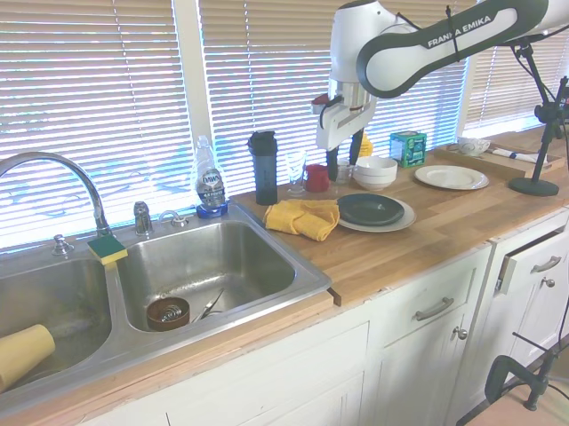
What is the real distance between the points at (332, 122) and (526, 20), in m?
0.326
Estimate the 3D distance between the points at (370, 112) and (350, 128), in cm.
8.5
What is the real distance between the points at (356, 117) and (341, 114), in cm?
6.9
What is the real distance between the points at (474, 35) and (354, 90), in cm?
22.8
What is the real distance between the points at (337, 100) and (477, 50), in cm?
25.5
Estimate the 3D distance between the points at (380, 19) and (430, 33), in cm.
13.2
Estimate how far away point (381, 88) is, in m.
0.573
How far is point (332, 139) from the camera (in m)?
0.711
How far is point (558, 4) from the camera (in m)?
0.473
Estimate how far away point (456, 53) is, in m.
0.517
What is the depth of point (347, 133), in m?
0.752
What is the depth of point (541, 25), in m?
0.491
